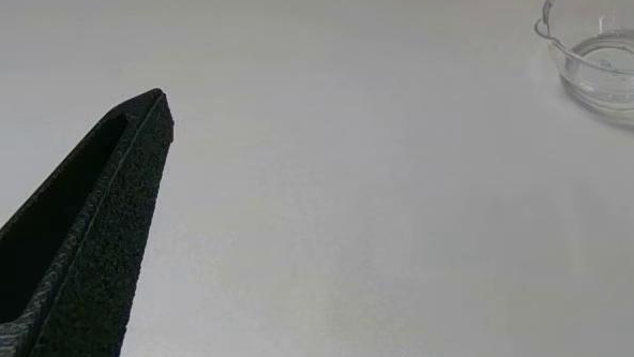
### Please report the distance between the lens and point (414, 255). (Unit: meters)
0.323 m

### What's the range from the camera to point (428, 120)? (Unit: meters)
0.378 m

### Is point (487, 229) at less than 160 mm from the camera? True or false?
false

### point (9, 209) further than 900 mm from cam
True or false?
false

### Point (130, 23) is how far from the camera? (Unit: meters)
0.480 m

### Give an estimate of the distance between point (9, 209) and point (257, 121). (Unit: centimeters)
13.8 cm

